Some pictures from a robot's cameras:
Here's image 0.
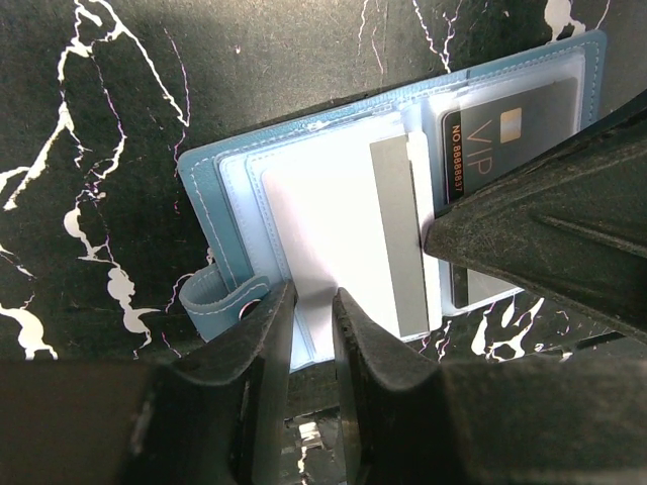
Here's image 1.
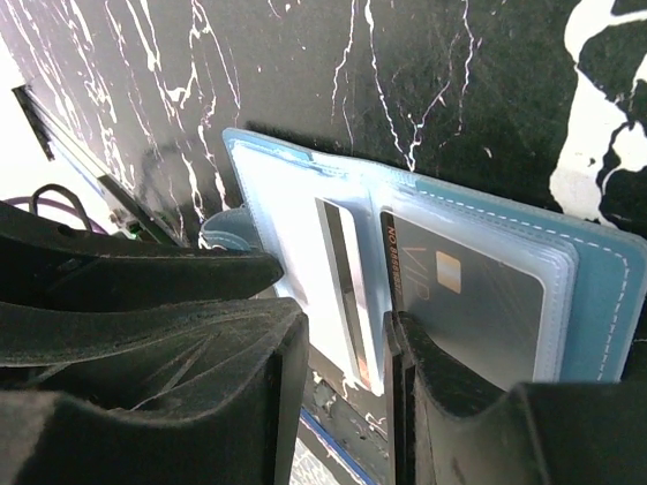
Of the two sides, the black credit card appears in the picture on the right.
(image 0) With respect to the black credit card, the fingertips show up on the left side of the frame.
